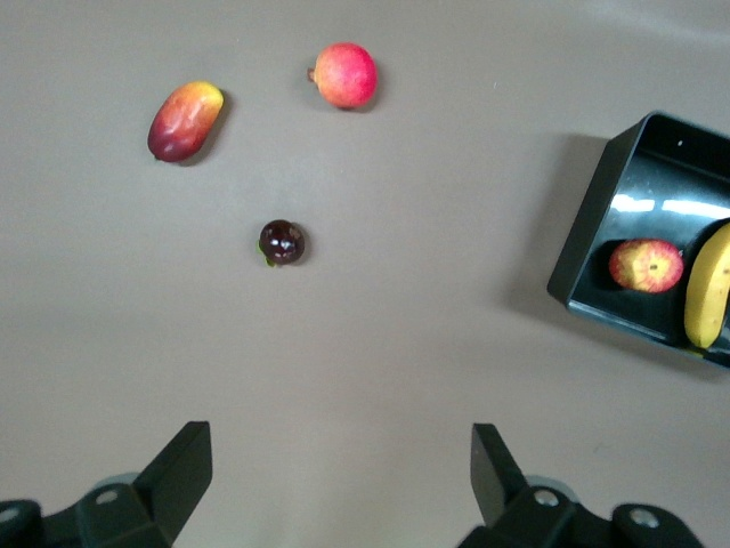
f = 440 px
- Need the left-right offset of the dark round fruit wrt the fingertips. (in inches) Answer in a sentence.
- The sideways correction needed to align the end effector with the dark round fruit is 4.2 inches left.
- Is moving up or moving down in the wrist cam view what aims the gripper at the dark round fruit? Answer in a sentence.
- To face the dark round fruit head-on, the arm should shift in its camera frame up.
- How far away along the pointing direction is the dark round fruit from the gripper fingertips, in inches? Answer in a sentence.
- The axial distance from the jaws to the dark round fruit is 16.5 inches.
